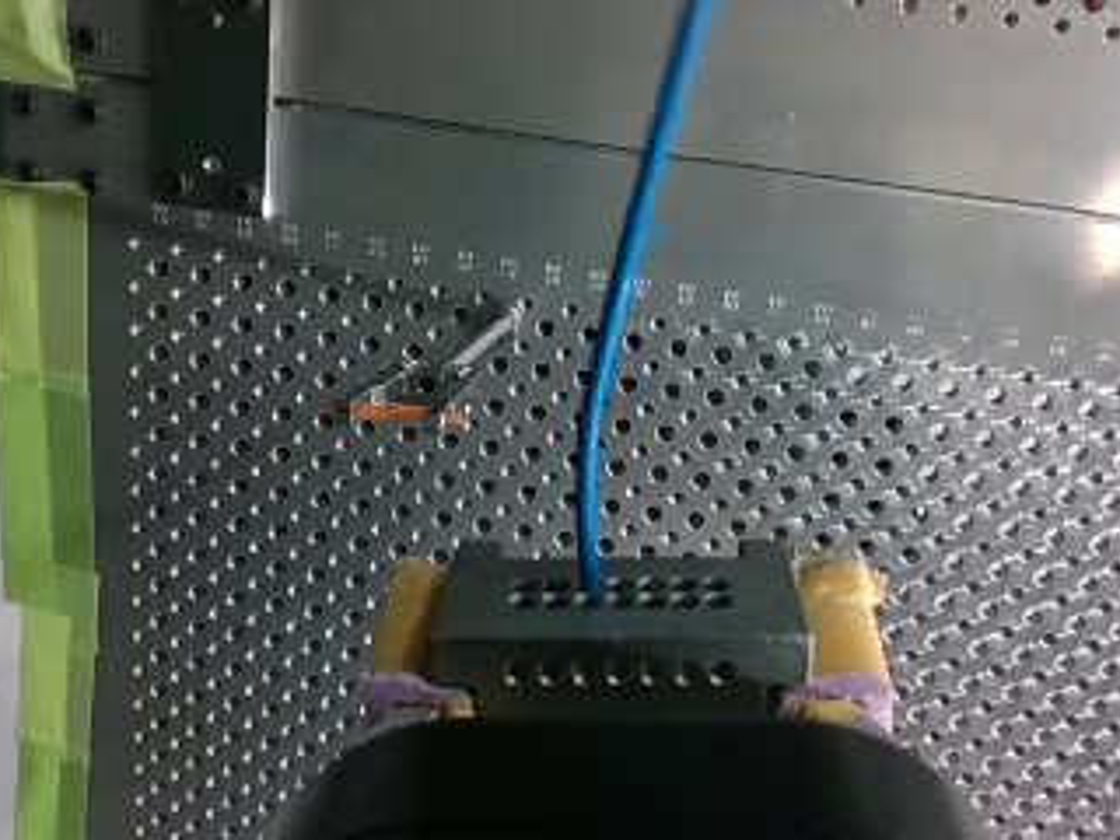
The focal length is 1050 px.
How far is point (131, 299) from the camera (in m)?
0.488
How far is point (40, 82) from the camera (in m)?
0.463
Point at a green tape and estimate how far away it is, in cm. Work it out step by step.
Position in the image: (36, 435)
Endpoints: (1, 508), (92, 505)
Apparent size = sqrt((92 - 1)^2 + (508 - 505)^2) = 91 px
Physical size: about 4.8 cm
Depth = focal length * physical size / apparent size = 1050 * 4.8 / 91 = 55.4 cm
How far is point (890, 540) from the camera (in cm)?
48.5
